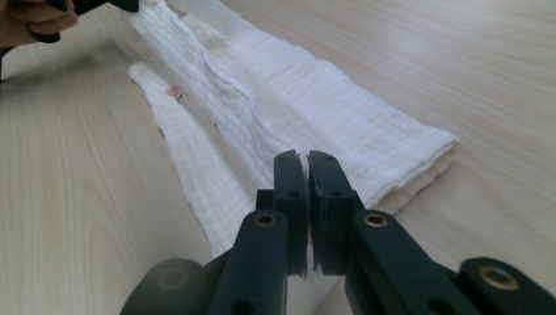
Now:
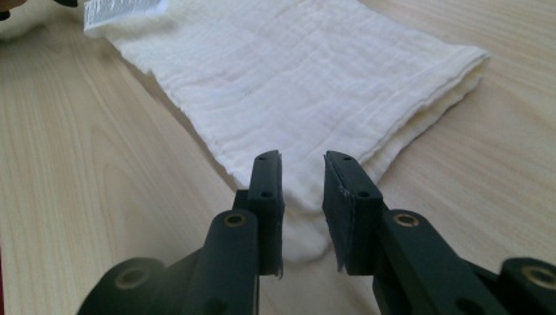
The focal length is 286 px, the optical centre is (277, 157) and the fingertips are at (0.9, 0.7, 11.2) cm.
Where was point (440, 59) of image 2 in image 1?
[414, 140]
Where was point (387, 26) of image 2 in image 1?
[367, 102]
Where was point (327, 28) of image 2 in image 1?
[311, 97]
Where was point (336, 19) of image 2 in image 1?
[320, 89]
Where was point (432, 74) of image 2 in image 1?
[405, 155]
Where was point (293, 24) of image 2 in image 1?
[280, 91]
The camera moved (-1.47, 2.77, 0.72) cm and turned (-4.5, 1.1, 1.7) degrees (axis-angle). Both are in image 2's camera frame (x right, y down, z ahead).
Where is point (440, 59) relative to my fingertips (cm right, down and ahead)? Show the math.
In image 1: (414, 140)
Lens distortion: small
Corrected for the turn = (414, 140) rotated by (4.5, -1.1, -1.7) degrees = (408, 114)
Disparity in y = 114 - 59 = 55 px
Pixels from centre = 114 - 157 = -43 px
Depth = (focal length * move down - pixels from centre * move ahead) / disparity = (286 * 2.77 - (-43) * 0.72) / 55 = (792.22 - (-30.96)) / 55 = 823.18 / 55 = 15.0 cm
Right of the camera = (x - centre x) * depth / focal length = (440 - 277) * 15.0 / 286 = 8.5 cm
Down from the camera = (y - centre y) * depth / focal length = (59 - 157) * 15.0 / 286 = -5.1 cm
Offset = (right, down, depth) - fingertips = (8.5, -5.1, 15.0) - (0.9, 0.7, 11.2) = (7.6, -5.8, 3.8) cm
Would closing now pinch that exact spot? no
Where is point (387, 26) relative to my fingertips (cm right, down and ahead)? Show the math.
In image 1: (367, 102)
Lens distortion: small
Corrected for the turn = (367, 102) rotated by (4.5, -1.1, -1.7) degrees = (361, 76)
Disparity in y = 76 - 26 = 50 px
Pixels from centre = 76 - 157 = -81 px
Depth = (focal length * move down - pixels from centre * move ahead) / disparity = (286 * 2.77 - (-81) * 0.72) / 50 = (792.22 - (-58.32)) / 50 = 850.54 / 50 = 17.0 cm
Right of the camera = (x - centre x) * depth / focal length = (387 - 277) * 17.0 / 286 = 6.5 cm
Down from the camera = (y - centre y) * depth / focal length = (26 - 157) * 17.0 / 286 = -7.8 cm
Offset = (right, down, depth) - fingertips = (6.5, -7.8, 17.0) - (0.9, 0.7, 11.2) = (5.6, -8.5, 5.8) cm
Would closing now pinch that exact spot? no
